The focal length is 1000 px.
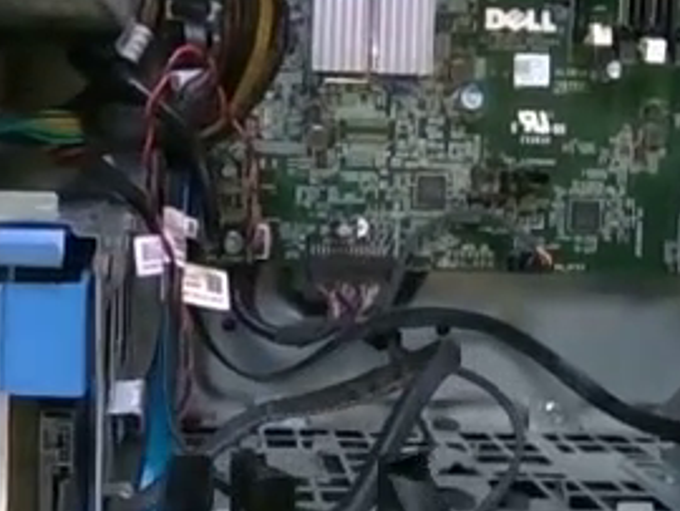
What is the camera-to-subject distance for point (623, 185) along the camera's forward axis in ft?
1.263

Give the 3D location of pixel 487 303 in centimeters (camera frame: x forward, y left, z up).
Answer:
(39.3, -5.5, -1.8)

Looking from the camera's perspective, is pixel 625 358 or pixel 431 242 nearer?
pixel 431 242

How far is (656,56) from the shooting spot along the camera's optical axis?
14.17 inches

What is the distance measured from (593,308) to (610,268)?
0.020 metres

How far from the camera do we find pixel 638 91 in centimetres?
38.0

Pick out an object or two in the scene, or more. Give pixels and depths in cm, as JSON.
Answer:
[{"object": "perforated cage", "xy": [545, 461], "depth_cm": 36.0}]

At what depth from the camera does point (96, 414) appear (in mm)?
237

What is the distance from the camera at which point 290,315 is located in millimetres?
372

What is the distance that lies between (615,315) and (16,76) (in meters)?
0.244

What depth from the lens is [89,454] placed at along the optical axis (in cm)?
24.0

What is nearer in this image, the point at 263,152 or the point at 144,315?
the point at 144,315

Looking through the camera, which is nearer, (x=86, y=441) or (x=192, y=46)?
(x=86, y=441)

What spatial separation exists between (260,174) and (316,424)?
0.096 metres

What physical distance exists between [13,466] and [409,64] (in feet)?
0.658

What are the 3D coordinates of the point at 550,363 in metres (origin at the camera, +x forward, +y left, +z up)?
(0.389, -0.077, -0.040)

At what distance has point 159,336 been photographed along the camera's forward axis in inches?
11.93

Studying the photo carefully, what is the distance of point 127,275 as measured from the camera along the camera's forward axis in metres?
0.301
